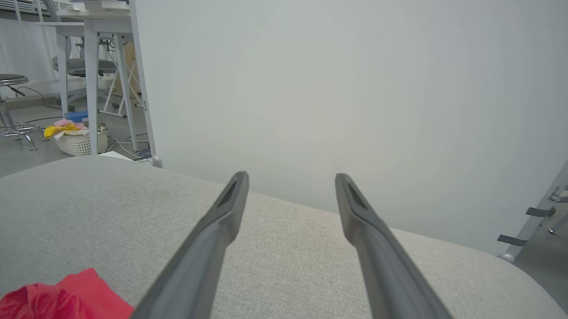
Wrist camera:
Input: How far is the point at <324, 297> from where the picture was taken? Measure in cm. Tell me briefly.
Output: Estimated at 26.9 cm.
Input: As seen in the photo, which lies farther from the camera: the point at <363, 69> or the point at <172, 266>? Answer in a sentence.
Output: The more distant is the point at <363, 69>.
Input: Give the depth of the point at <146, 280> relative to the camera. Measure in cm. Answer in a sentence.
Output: Its depth is about 26.3 cm.
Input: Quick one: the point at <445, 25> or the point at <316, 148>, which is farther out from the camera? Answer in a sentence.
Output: It would be the point at <316, 148>.
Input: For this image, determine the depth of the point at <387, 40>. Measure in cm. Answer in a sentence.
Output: The camera is 47.8 cm from the point at <387, 40>.
